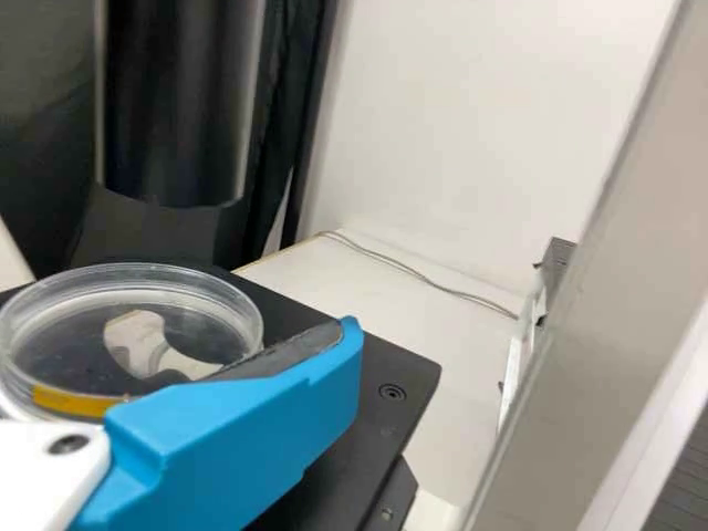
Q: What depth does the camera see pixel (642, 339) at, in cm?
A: 11.7
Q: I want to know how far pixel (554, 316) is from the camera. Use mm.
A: 130
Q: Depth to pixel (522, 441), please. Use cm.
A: 14.2
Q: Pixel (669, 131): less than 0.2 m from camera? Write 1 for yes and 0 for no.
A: 1
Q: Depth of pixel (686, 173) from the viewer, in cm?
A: 10.2
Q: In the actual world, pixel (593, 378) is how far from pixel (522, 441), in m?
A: 0.029
